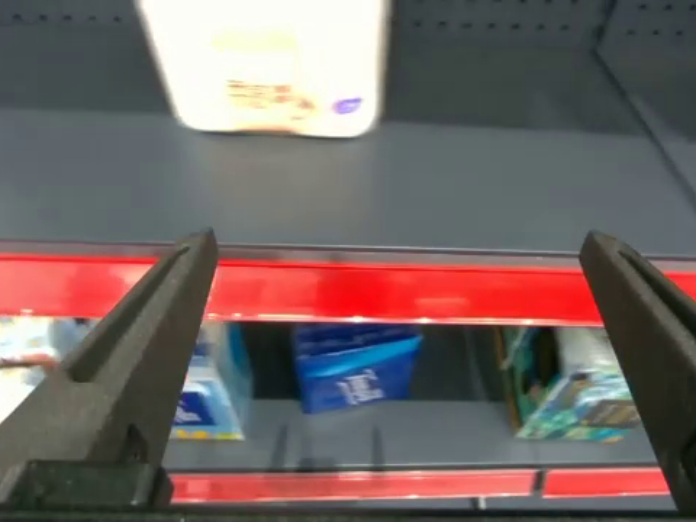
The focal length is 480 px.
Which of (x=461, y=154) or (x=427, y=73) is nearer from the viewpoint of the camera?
(x=461, y=154)

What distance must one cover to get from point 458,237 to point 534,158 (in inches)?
4.30

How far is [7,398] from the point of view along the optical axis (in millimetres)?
558

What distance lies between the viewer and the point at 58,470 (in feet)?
0.208

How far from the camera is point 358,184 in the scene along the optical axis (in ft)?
1.088

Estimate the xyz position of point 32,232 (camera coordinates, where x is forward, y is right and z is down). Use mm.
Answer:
(294, -190, -17)

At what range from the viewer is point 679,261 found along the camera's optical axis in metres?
0.293

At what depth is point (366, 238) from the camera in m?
0.298

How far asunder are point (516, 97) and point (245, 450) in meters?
0.520

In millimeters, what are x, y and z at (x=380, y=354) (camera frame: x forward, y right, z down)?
(558, 40, 110)

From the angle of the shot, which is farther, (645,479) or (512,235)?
(645,479)

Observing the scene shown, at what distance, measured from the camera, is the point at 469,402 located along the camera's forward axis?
665 mm

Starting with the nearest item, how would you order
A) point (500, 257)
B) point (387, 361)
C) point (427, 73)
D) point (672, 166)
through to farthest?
1. point (500, 257)
2. point (672, 166)
3. point (427, 73)
4. point (387, 361)

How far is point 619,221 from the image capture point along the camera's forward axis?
0.316m

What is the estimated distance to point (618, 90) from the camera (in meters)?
0.428

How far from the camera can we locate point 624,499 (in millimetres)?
643

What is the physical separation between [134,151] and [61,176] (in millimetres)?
50

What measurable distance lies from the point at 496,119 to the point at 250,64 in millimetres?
202

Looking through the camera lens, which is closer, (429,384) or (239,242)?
(239,242)

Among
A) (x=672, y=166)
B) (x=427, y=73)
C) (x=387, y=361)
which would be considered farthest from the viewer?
(x=387, y=361)

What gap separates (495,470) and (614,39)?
1.720 ft

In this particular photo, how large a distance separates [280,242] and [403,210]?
8.4 cm

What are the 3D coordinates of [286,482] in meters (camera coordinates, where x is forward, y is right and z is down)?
(0.602, -0.076, 0.279)
